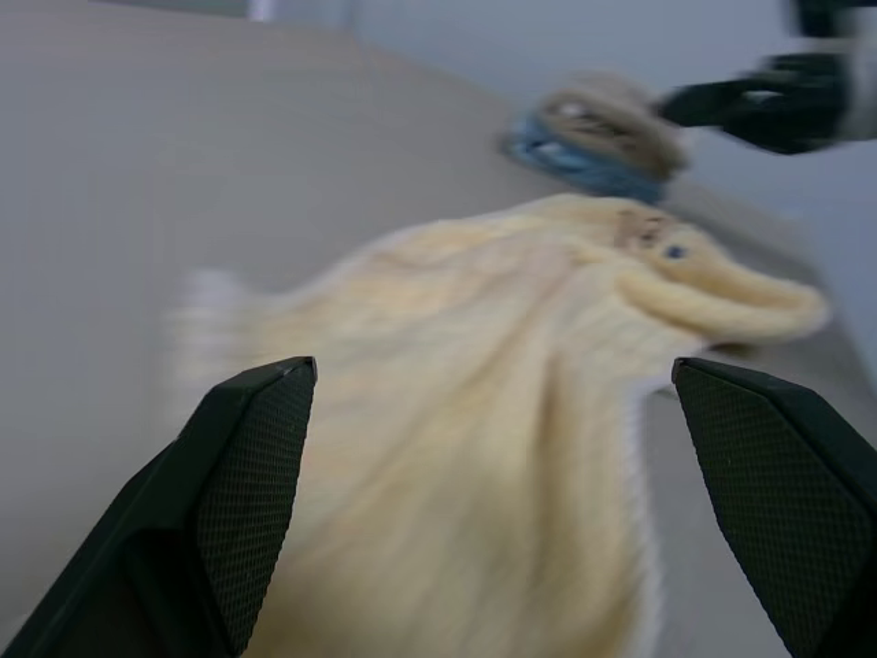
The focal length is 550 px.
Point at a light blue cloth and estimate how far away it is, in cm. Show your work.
Pixel: (598, 174)
Endpoints: (512, 131), (654, 203)
Size in pixels = sqrt((654 - 512)^2 + (203 - 131)^2) = 159 px
Actual size ≈ 15.5 cm
Distance from the camera = focal length * actual size / size in pixels = 550 * 15.5 / 159 = 53.6 cm
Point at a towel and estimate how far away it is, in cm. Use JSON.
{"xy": [491, 350], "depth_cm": 22.5}
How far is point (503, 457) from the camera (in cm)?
18.8
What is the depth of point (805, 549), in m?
0.067
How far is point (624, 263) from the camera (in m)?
0.321
